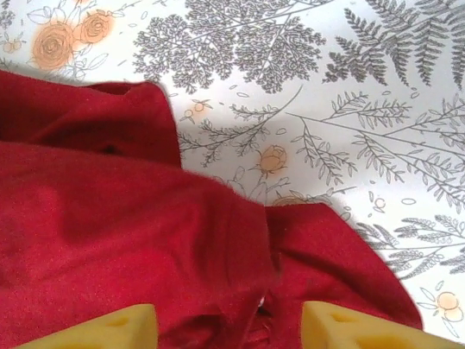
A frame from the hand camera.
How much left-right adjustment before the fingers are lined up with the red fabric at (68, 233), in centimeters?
7.2 to the left
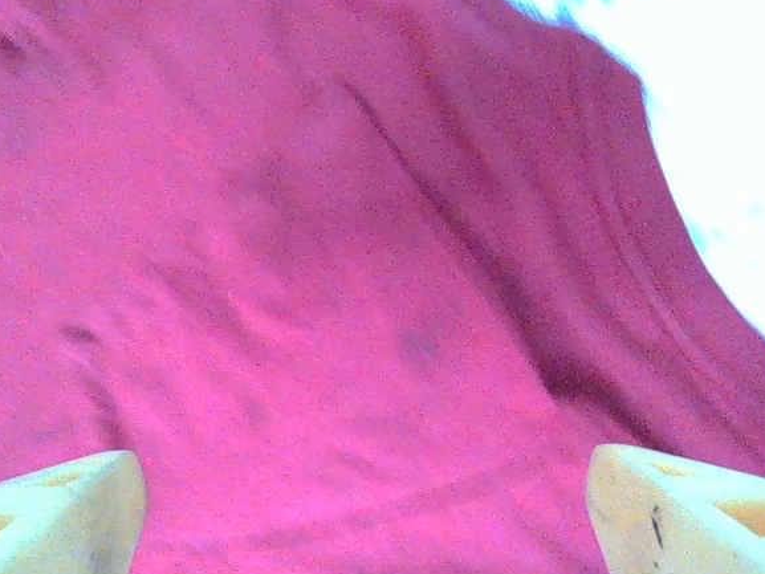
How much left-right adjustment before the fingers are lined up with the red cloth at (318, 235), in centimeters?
1.8 to the left
